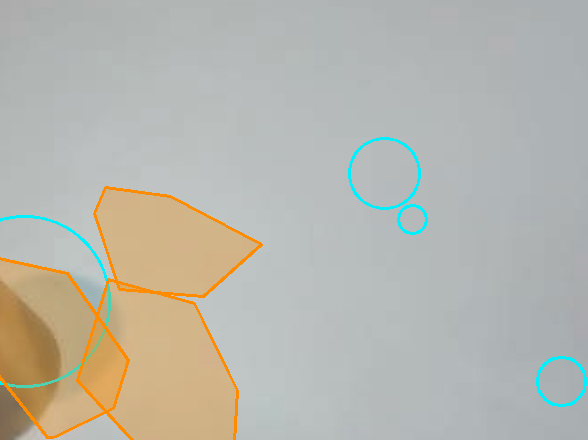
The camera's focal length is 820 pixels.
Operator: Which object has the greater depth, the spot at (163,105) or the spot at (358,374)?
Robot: spot at (163,105)
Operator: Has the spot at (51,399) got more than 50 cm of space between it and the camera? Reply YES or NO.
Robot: NO
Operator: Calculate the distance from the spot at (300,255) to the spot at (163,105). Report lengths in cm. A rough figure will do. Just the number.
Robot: 9
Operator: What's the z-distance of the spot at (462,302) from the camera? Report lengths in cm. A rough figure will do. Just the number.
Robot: 27
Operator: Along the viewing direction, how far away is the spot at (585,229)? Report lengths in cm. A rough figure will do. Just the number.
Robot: 29
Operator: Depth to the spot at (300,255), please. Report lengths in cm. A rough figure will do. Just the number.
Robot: 27
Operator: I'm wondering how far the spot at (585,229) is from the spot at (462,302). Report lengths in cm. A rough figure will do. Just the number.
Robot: 6
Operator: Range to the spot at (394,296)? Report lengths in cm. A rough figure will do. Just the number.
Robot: 27
